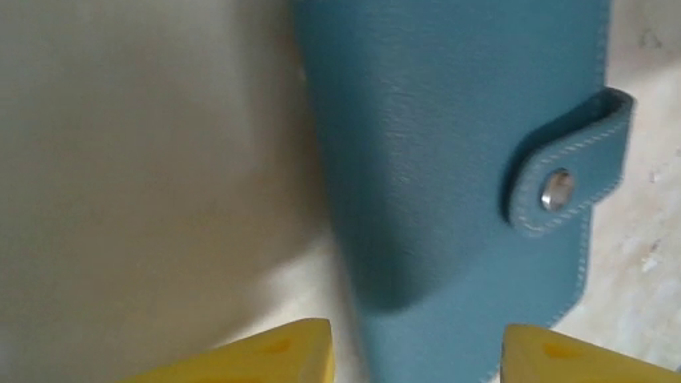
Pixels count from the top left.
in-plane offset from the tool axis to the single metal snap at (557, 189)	Right 3.0 cm; up 1.6 cm.
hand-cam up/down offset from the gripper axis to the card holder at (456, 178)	Up 2.6 cm.
